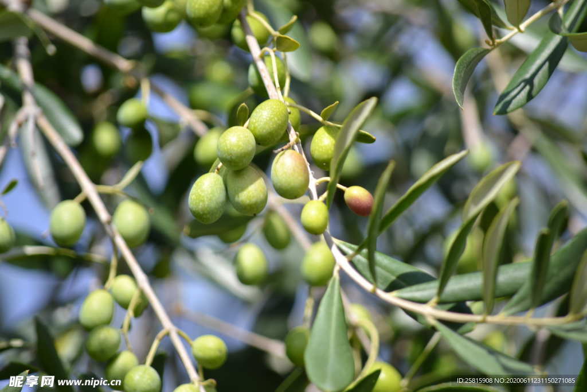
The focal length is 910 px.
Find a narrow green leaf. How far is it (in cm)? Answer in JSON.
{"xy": [377, 217], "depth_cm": 35.9}
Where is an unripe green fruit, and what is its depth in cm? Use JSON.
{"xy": [246, 190], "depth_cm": 37.9}
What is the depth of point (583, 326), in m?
0.356
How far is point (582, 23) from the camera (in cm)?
41.3
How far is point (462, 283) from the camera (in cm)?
37.9
